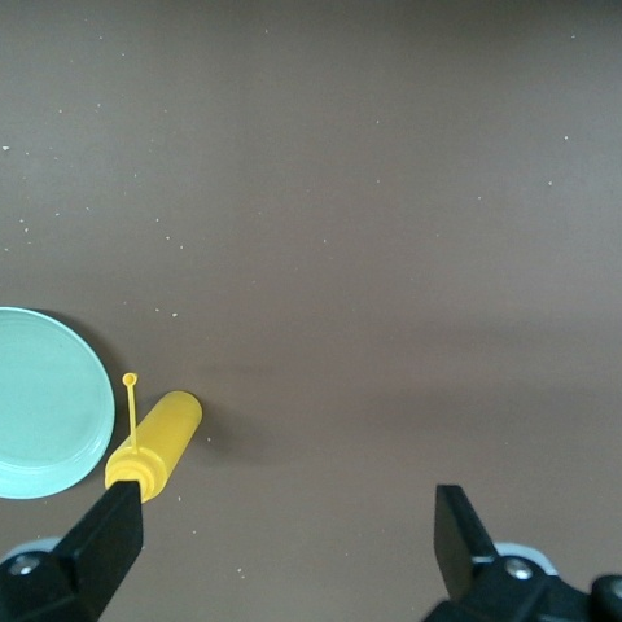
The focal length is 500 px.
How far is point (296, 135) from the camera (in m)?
0.484
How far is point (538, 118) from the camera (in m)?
0.489
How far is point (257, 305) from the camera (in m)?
0.508
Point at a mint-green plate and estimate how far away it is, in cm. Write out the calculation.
Position in the image: (13, 407)
Opposite edges: (11, 307), (11, 498)
Size in the image = 498 - 307 = 191 px
Physical size ≈ 19.9 cm
Depth = focal length * physical size / size in the image = 500 * 19.9 / 191 = 52.1 cm
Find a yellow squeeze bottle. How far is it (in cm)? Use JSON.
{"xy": [145, 459], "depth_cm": 37.7}
